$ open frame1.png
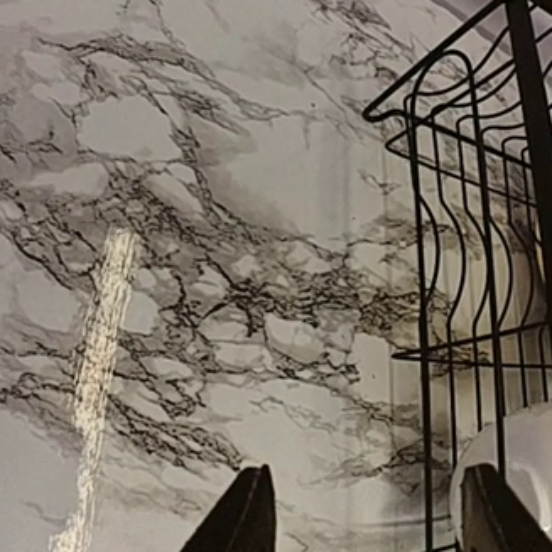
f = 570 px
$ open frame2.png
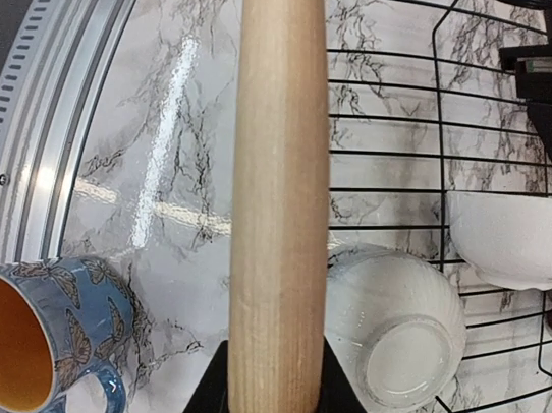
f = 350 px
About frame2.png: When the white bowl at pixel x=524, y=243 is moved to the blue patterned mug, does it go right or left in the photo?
Left.
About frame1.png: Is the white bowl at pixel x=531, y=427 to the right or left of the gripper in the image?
Right.
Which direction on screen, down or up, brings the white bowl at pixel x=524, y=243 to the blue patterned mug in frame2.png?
Down.
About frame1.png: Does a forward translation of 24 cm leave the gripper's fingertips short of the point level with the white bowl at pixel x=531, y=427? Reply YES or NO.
NO.
